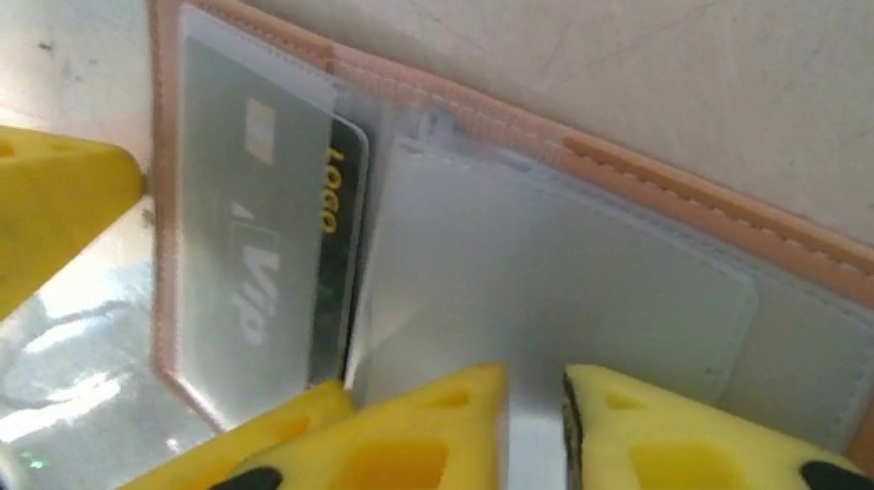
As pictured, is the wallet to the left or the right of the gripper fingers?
left
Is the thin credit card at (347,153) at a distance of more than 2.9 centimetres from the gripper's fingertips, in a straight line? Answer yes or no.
yes
